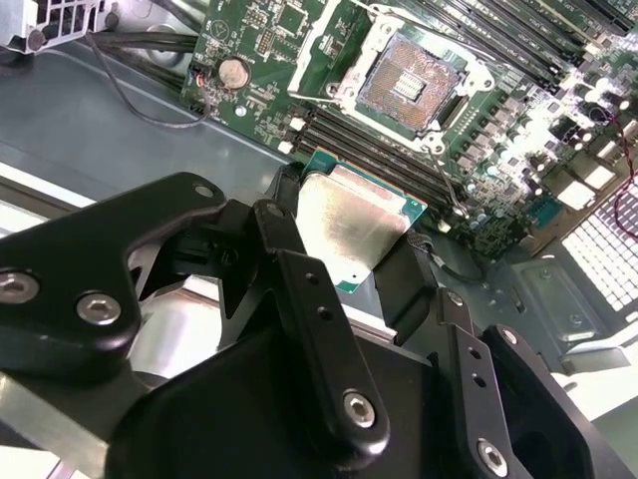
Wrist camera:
Q: Now find how far the spot at pixel (289, 464) is from the cpu at (349, 225).
A: 0.101 m.
Q: The cpu at (349, 225) is how far from the camera?
A: 0.152 m.
Q: Now determine: the spot at pixel (309, 180) or the spot at pixel (425, 388), which is farther from the camera?
A: The spot at pixel (309, 180).
